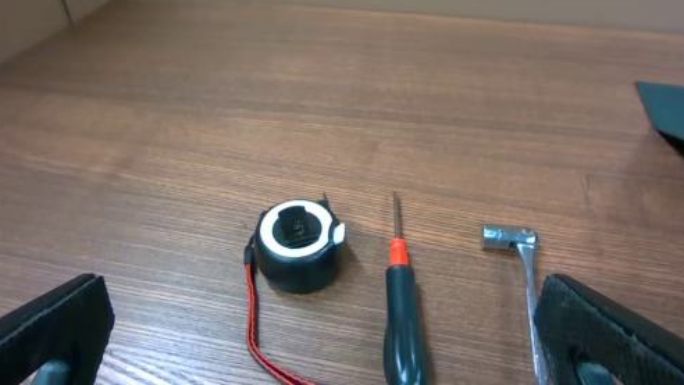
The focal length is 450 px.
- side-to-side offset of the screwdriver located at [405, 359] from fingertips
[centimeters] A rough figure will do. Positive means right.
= 4
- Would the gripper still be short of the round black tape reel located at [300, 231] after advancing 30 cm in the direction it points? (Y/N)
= N.
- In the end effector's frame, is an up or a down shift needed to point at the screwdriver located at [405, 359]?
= down
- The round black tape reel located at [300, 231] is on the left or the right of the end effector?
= left
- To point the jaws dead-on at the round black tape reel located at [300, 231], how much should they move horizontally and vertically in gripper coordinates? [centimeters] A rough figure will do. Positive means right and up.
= (-2, -10)
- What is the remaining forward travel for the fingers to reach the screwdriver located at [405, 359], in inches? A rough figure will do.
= 3
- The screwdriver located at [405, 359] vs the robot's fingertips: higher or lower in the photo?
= Lower.
